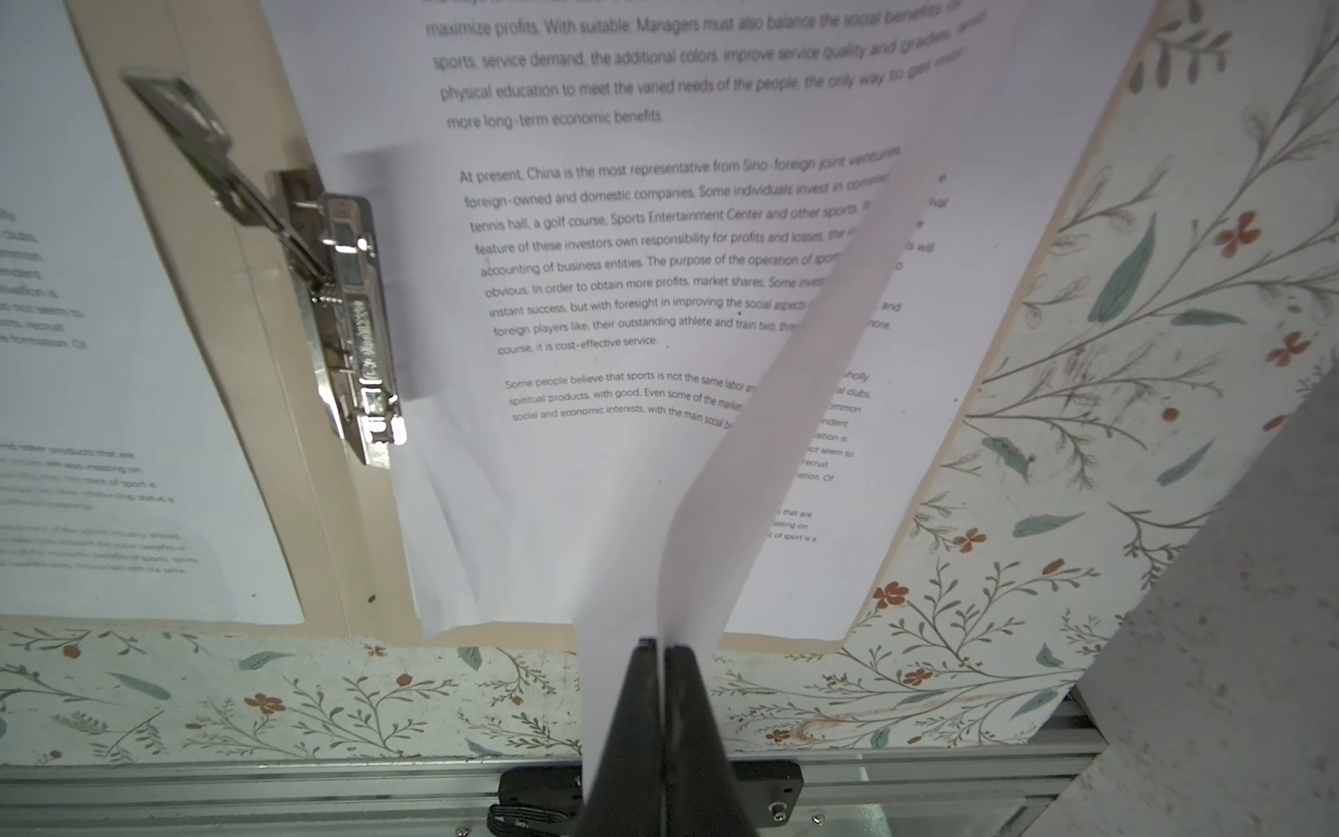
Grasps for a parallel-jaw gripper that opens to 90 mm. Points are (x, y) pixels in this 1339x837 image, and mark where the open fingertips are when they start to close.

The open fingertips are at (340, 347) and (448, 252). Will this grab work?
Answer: Yes

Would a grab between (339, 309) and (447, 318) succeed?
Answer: Yes

